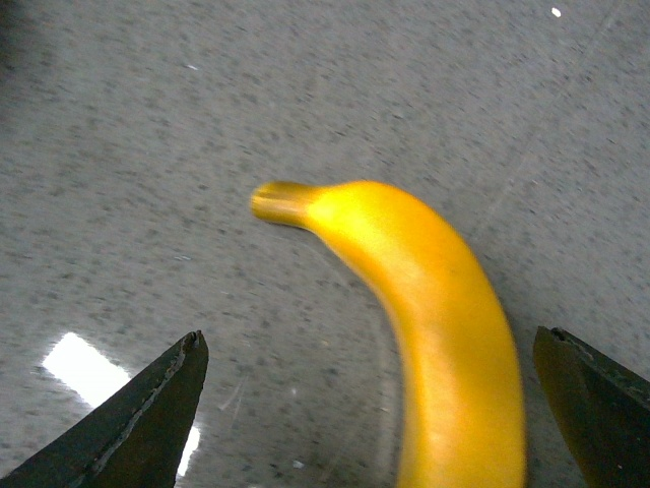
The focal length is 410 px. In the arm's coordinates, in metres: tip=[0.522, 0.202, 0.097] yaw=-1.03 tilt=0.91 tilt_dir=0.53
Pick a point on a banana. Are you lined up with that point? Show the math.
Banana: pixel (427, 305)
Spot straight below the gripper: (340, 365)
Error right in the image ≈ 0.025 m
Error up in the image ≈ 0.016 m
Image right, in the arm's axes = (cos(yaw), sin(yaw)) = (cos(-1.03), sin(-1.03)) = (0.515, -0.857)
Image up, in the arm's axes = (-sin(yaw), cos(yaw)) = (0.857, 0.515)
Move = error right × image right + error up × image up = 0.025 × (0.515, -0.857) + 0.016 × (0.857, 0.515) = (0.027, -0.013) m
New position = tip + move = (0.522, 0.202) + (0.027, -0.013) = (0.549, 0.189) m
Distance to move = √(0.027² + (-0.013)²) = 0.030 m
Lined up (within 0.02 m)? 0.030 ≥ 0.02, so no
